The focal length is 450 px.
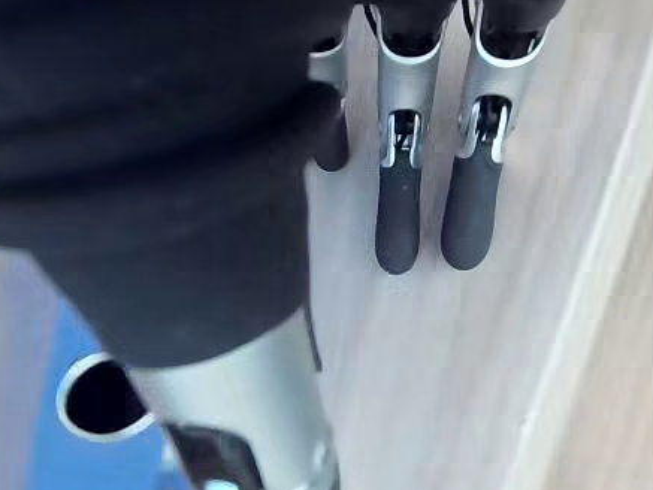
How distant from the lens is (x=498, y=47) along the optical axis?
11.5cm

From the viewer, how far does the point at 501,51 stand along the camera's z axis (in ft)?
0.377

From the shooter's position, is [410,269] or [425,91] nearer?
[425,91]

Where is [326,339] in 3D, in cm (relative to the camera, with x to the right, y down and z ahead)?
(0.0, 3.9, 18.4)

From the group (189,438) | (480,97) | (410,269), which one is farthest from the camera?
(410,269)

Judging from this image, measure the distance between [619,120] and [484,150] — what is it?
0.112ft

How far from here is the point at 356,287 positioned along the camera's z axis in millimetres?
180

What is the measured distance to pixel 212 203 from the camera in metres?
0.049

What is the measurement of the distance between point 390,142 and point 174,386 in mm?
106

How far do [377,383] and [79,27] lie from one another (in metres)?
0.149

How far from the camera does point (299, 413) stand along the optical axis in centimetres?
6.9

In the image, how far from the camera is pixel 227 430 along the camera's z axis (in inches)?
2.51

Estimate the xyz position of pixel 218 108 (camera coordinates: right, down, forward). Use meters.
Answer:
(-0.011, -0.014, 0.048)

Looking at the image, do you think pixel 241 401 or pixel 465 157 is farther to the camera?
pixel 465 157

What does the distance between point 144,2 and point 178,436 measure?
0.056 metres

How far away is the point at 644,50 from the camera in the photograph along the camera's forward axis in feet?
0.340

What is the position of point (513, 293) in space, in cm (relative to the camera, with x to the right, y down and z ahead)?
(5.6, 1.5, 13.3)

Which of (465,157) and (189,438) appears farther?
(465,157)

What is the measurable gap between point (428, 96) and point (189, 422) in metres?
0.114

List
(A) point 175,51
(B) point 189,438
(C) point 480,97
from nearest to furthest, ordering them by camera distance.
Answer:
(A) point 175,51, (B) point 189,438, (C) point 480,97

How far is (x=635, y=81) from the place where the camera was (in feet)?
0.358

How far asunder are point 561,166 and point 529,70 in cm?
2.8

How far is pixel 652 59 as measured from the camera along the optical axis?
10.4cm
